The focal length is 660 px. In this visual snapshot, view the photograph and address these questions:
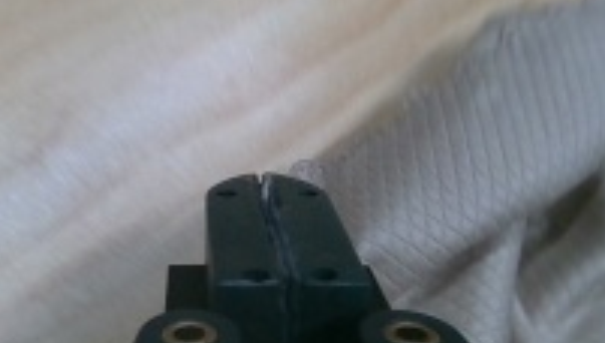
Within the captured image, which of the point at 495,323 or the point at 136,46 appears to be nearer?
the point at 495,323

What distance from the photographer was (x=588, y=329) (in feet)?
0.410

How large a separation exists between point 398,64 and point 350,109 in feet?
0.066

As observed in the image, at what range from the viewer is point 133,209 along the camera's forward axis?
127 millimetres

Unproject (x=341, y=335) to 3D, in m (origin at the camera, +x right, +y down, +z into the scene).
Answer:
(0.004, 0.020, 0.080)

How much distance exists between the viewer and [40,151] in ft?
0.414

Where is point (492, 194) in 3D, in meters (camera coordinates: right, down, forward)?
(0.031, 0.004, 0.116)

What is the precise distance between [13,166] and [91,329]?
0.036 m

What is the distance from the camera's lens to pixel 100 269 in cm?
11.9

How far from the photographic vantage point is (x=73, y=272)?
0.118 metres

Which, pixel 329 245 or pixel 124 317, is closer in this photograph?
pixel 329 245

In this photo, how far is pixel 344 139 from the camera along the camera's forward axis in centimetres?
15.0

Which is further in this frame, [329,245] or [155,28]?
[155,28]

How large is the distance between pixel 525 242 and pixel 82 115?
0.092 metres

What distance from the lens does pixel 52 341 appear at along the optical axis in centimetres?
11.1

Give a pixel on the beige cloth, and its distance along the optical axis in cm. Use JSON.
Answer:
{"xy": [579, 179], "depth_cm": 13.1}

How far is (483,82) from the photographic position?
130 mm
